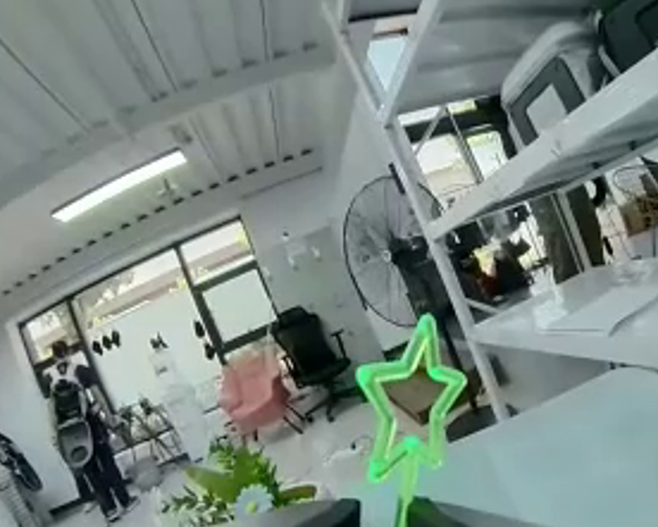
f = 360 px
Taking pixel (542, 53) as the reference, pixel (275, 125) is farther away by 3.12 meters.
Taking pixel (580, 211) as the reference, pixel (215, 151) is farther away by 1.67 meters.
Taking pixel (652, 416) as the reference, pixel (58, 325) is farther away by 3.86 meters.
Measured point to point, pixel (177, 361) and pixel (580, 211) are 4.37 meters apart.
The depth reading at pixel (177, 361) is 4.17 meters.
